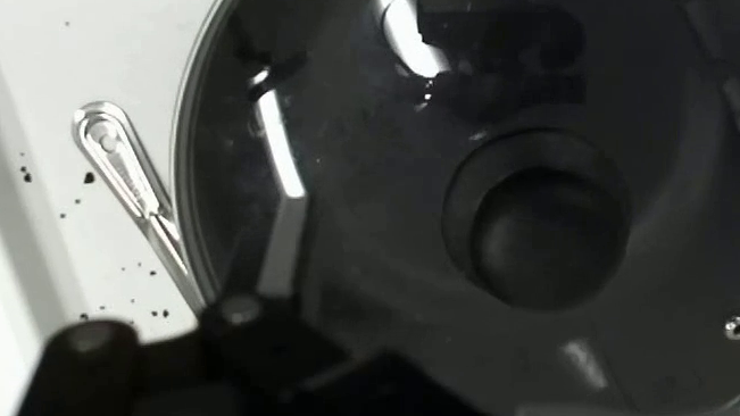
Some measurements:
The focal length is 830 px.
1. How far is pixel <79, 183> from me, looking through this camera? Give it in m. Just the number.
0.450
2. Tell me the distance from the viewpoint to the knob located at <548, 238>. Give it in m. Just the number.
0.218
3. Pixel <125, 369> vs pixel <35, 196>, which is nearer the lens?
pixel <125, 369>
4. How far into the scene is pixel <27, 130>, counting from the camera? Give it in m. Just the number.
0.441
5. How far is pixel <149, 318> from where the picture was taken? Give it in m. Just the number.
0.474
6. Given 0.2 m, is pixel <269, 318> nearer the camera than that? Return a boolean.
true
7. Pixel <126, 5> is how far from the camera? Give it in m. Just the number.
0.412
